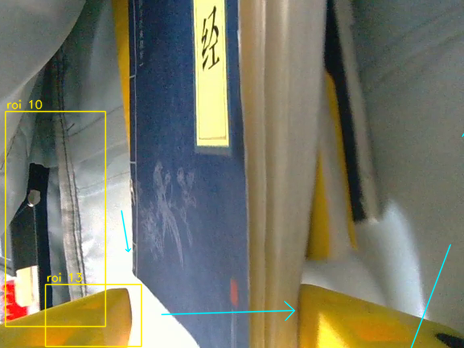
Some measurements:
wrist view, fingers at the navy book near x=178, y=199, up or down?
Up.

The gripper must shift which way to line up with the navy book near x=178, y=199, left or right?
Left.

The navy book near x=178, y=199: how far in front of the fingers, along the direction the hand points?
0.038m.

